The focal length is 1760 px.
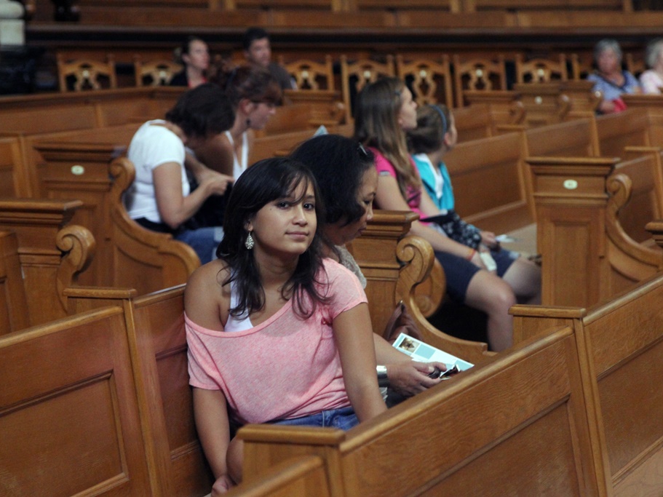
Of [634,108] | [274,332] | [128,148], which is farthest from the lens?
[634,108]

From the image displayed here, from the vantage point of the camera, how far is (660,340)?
152 inches

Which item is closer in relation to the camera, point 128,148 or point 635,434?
point 635,434

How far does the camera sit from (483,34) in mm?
17552

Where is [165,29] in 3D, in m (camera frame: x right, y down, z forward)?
(-1.39, -1.83, 14.69)

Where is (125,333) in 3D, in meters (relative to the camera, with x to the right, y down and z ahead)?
(-0.41, 0.17, 3.47)

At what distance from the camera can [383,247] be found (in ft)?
15.4

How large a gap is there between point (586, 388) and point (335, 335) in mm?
505

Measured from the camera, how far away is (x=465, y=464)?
2.68 m

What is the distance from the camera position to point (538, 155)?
9.36 meters

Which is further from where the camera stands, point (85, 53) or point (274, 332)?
point (85, 53)

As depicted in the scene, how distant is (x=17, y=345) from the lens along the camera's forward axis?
3103 millimetres

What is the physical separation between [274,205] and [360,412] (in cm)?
44

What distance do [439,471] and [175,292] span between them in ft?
3.92

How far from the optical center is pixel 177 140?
20.6ft

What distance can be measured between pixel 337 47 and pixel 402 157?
10.7 metres

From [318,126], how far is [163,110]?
6.66 ft

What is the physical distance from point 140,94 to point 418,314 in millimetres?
7248

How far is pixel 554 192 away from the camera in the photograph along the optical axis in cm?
625

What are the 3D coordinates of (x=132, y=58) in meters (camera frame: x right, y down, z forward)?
(-1.67, -1.60, 14.79)

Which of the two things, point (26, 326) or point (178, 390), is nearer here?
point (178, 390)

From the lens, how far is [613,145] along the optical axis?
11.0 m

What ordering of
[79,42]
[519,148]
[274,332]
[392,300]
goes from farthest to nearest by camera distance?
[79,42]
[519,148]
[392,300]
[274,332]
